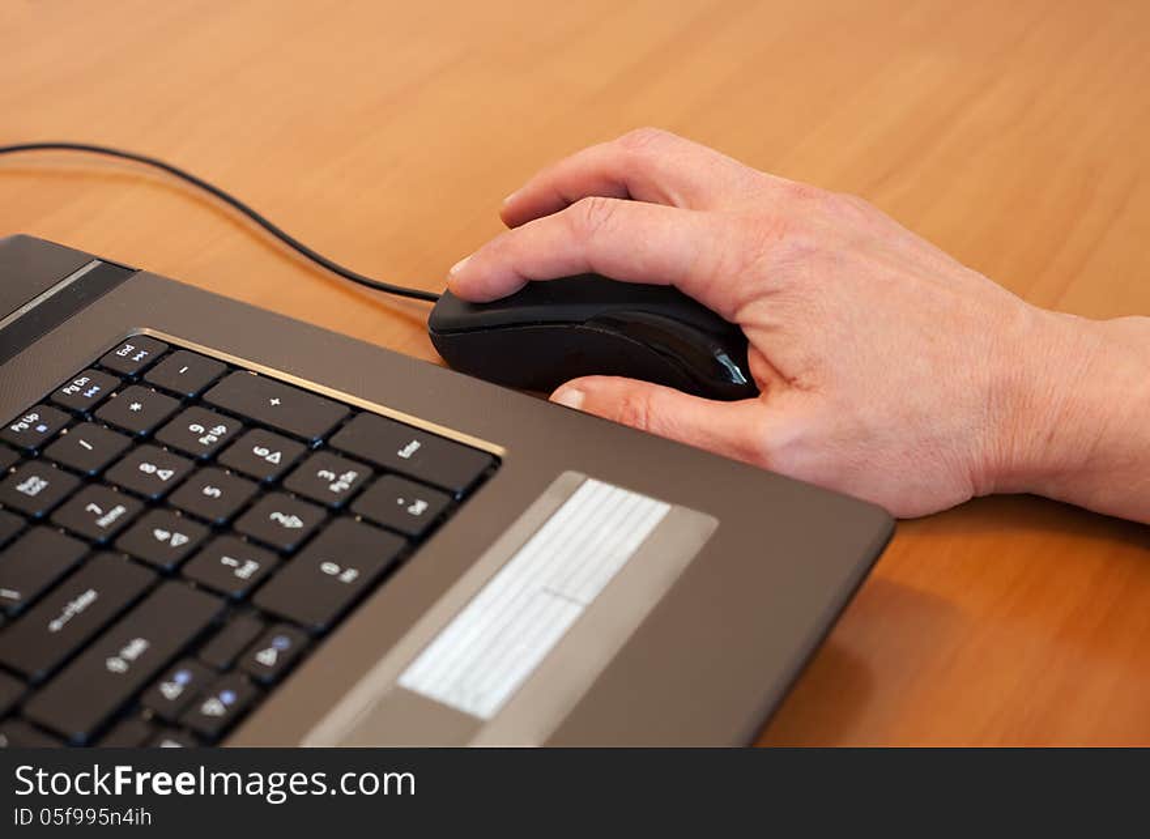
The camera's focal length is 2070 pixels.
Work out how long the arrow key seen at (162,539) is. Report lengths in inches. Return JSON.
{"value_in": 0.8}
width of the arrow key seen at (162,539)? Report lengths in inches. Return JSON.
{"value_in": 0.5}
What's the physical length of the gold trim strip seen at (324,390)? Report lengths in inches. Return JSON.
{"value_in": 3.7}
Measure longest side of the black key seen at (123,660). Report lengths in inches. Return JSON.
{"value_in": 1.7}
